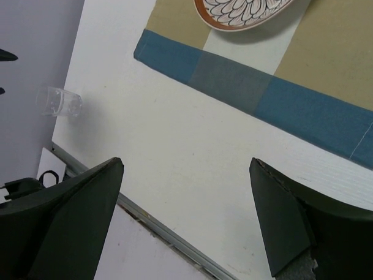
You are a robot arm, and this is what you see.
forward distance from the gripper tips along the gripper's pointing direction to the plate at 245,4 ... 29.5 centimetres
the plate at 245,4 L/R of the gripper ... Right
